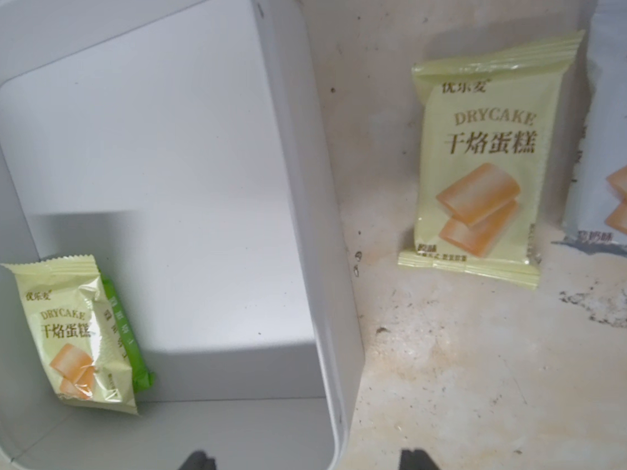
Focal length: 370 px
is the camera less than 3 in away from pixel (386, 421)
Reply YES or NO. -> NO
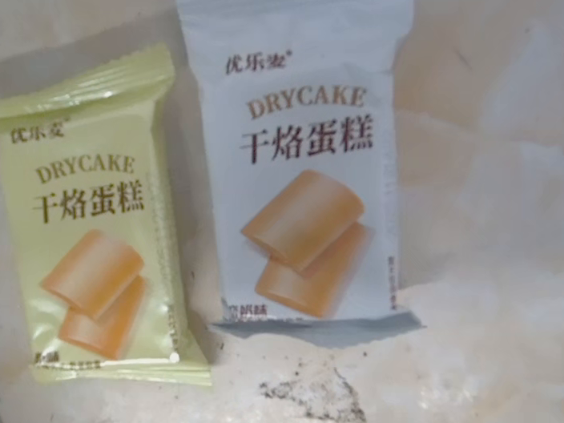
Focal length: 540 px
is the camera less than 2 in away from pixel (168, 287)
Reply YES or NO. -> NO
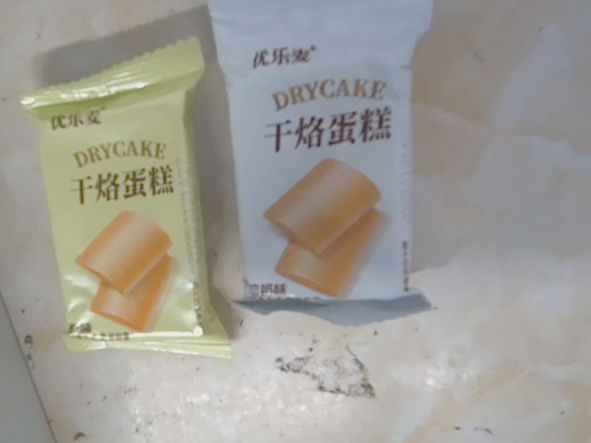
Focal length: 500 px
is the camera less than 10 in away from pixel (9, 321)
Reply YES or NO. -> YES
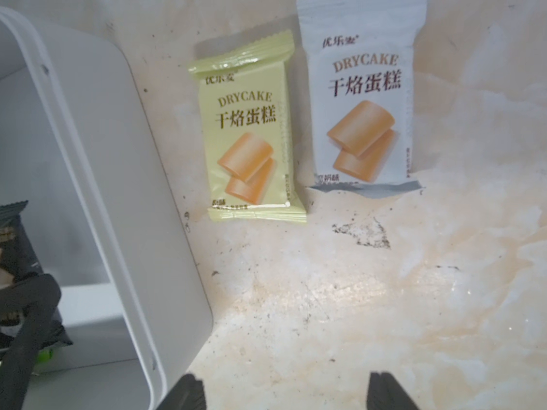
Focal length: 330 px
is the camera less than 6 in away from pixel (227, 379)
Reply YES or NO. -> NO
